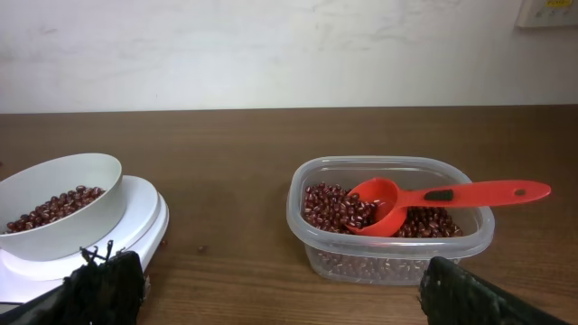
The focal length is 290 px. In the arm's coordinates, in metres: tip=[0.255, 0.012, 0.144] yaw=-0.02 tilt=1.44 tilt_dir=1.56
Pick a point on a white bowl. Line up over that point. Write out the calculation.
White bowl: pixel (52, 240)
Where the gripper would land: below the picture
Offset right in the picture ≈ -0.199 m
Offset up in the picture ≈ 0.102 m
Picture right, in the arm's axes = (cos(yaw), sin(yaw)) = (cos(-0.02), sin(-0.02)) = (1.000, -0.020)
Picture up, in the arm's axes = (-sin(yaw), cos(yaw)) = (0.020, 1.000)
Move = offset right × picture right + offset up × picture up = -0.199 × (1.000, -0.020) + 0.102 × (0.020, 1.000) = (-0.197, 0.106) m
New position = tip + move = (0.255, 0.012) + (-0.197, 0.106) = (0.058, 0.118) m
Distance to move = √((-0.197)² + 0.106²) = 0.224 m
Lined up to begin with (within 0.02 m)? 0.224 ≥ 0.02, so no
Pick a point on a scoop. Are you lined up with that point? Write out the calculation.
Scoop: pixel (494, 193)
Where the gripper would land: below the picture
Offset right in the picture ≈ 0.135 m
Offset up in the picture ≈ 0.094 m
Picture right, in the arm's axes = (cos(yaw), sin(yaw)) = (cos(-0.02), sin(-0.02)) = (1.000, -0.020)
Picture up, in the arm's axes = (-sin(yaw), cos(yaw)) = (0.020, 1.000)
Move = offset right × picture right + offset up × picture up = 0.135 × (1.000, -0.020) + 0.094 × (0.020, 1.000) = (0.137, 0.091) m
New position = tip + move = (0.255, 0.012) + (0.137, 0.091) = (0.392, 0.103) m
Distance to move = √(0.137² + 0.091²) = 0.164 m
Lined up (within 0.02 m)? 0.164 ≥ 0.02, so no
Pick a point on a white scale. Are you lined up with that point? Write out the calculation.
White scale: pixel (31, 278)
Where the gripper would land: below the picture
Offset right in the picture ≈ -0.233 m
Offset up in the picture ≈ 0.095 m
Picture right, in the arm's axes = (cos(yaw), sin(yaw)) = (cos(-0.02), sin(-0.02)) = (1.000, -0.020)
Picture up, in the arm's axes = (-sin(yaw), cos(yaw)) = (0.020, 1.000)
Move = offset right × picture right + offset up × picture up = -0.233 × (1.000, -0.020) + 0.095 × (0.020, 1.000) = (-0.231, 0.100) m
New position = tip + move = (0.255, 0.012) + (-0.231, 0.100) = (0.024, 0.112) m
Distance to move = √((-0.231)² + 0.100²) = 0.252 m
Lined up (within 0.02 m)? 0.252 ≥ 0.02, so no
